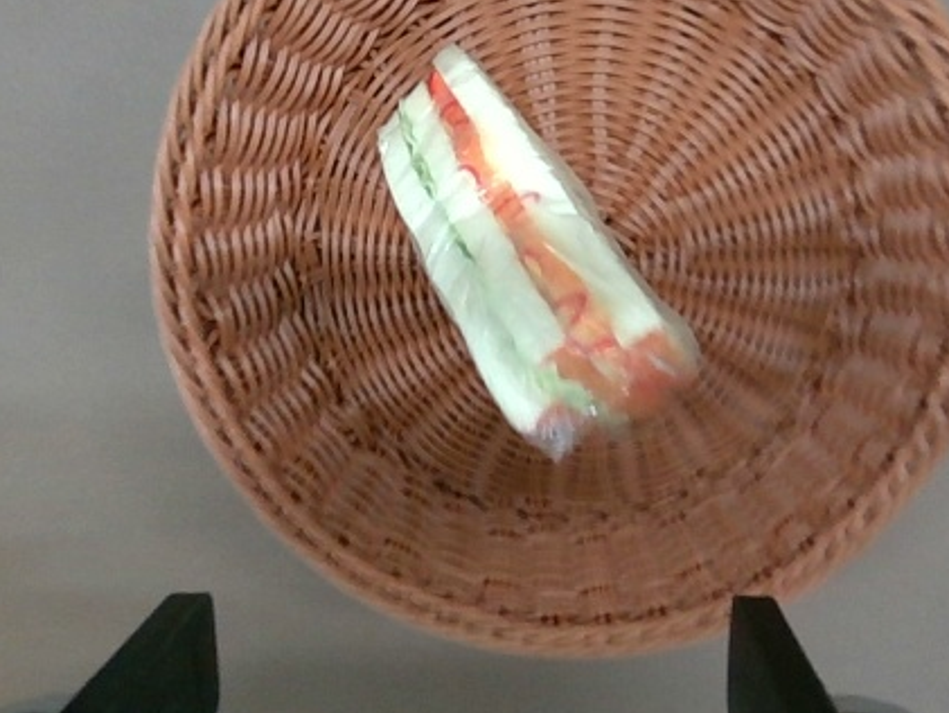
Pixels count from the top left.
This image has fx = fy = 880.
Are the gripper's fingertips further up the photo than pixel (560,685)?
yes
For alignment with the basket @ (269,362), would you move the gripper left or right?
left
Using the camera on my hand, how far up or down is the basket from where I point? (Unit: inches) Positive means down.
-0.4
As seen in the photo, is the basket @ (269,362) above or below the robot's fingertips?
above
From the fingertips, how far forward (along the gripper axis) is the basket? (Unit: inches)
6.8
